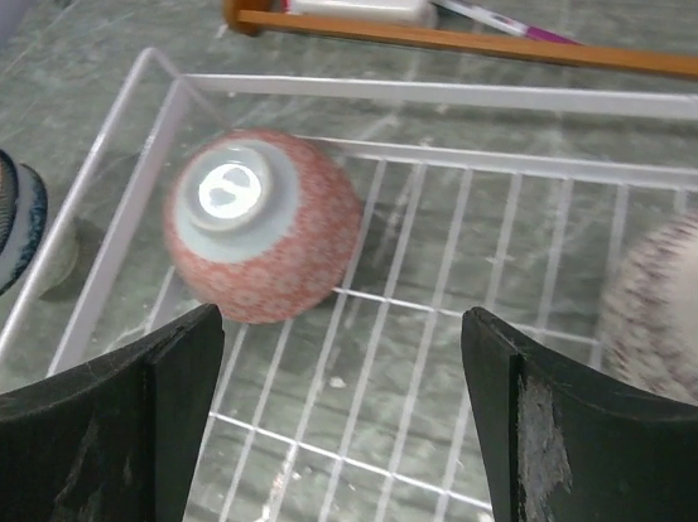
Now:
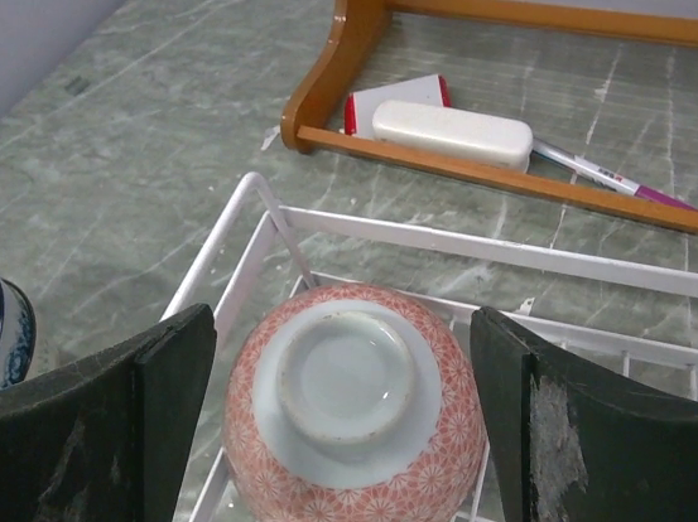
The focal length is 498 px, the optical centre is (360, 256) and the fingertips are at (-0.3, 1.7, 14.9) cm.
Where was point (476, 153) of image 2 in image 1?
[381, 14]
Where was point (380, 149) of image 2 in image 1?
[306, 22]
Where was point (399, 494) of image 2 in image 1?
[269, 265]
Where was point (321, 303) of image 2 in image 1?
[220, 144]
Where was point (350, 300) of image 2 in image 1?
[239, 139]
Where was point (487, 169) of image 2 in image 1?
[392, 28]
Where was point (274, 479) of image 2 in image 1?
[190, 263]
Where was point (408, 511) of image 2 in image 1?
[280, 277]
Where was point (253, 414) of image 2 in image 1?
[173, 223]
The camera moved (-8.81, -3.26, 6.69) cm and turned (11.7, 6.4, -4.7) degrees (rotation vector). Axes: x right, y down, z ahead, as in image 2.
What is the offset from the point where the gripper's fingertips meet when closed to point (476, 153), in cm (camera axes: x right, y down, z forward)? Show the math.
In image 1: (381, 14)
Lens distortion: small
With the camera's turn undone = (381, 14) rotated by (-11.7, -6.4, 4.7) degrees = (340, 130)
Parallax in x = 340 - 476 = -136 px
Pixels from centre = 340 - 360 = -20 px
Depth = (focal length · move right - pixels from centre · move ahead) / parallax = (498 · (-8.81) - (-20) · 6.69) / (-136) = (-4387.38 - (-133.8)) / (-136) = -4253.58 / (-136) = 31.3 cm
Right of the camera = (x - centre x) · depth / focal length = (476 - 360) · 31.3 / 498 = 7.3 cm
Down from the camera = (y - centre y) · depth / focal length = (153 - 256) · 31.3 / 498 = -6.5 cm
Offset = (right, down, depth) - fingertips = (7.3, -6.5, 31.3) - (-0.3, 1.7, 14.9) = (7.6, -8.2, 16.4) cm
Is that point where the fingertips would close? no
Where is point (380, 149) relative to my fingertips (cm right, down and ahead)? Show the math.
In image 1: (306, 22)
Lens distortion: small
With the camera's turn undone = (306, 22) rotated by (-11.7, -6.4, 4.7) degrees = (269, 129)
Parallax in x = 269 - 380 = -111 px
Pixels from centre = 269 - 360 = -91 px
Depth = (focal length · move right - pixels from centre · move ahead) / parallax = (498 · (-8.81) - (-91) · 6.69) / (-111) = (-4387.38 - (-608.79)) / (-111) = -3778.59 / (-111) = 34.0 cm
Right of the camera = (x - centre x) · depth / focal length = (380 - 360) · 34.0 / 498 = 1.4 cm
Down from the camera = (y - centre y) · depth / focal length = (149 - 256) · 34.0 / 498 = -7.3 cm
Offset = (right, down, depth) - fingertips = (1.4, -7.3, 34.0) - (-0.3, 1.7, 14.9) = (1.7, -9.0, 19.1) cm
Is that point where the fingertips would close? no
